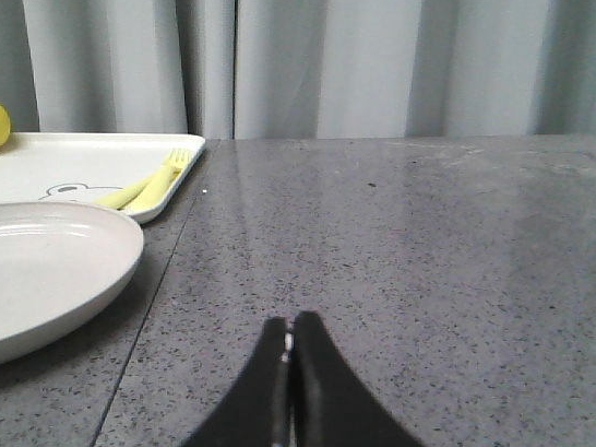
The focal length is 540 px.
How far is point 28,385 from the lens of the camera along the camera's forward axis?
0.258 meters

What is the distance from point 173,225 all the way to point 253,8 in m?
0.331

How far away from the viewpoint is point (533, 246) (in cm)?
40.2

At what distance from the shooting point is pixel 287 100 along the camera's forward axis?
706 mm

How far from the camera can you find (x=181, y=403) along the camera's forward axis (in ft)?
0.809

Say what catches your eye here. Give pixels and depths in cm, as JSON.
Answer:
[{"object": "yellow fork", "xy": [150, 185], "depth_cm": 48.4}]

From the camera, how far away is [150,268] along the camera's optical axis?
366mm

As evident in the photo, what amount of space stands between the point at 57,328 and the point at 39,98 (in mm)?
511

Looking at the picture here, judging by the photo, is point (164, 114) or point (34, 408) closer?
point (34, 408)

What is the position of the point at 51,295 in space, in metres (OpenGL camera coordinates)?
(-0.149, -0.044, -0.327)

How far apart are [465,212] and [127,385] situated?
1.039 feet

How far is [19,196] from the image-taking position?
488mm

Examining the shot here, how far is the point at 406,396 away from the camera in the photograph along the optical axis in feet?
0.828

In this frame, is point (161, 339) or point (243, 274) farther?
point (243, 274)

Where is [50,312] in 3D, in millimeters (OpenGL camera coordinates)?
(-142, -51, -309)

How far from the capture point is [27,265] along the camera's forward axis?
36.3 centimetres

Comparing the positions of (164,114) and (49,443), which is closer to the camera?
(49,443)

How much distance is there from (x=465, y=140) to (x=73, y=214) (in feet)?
1.615
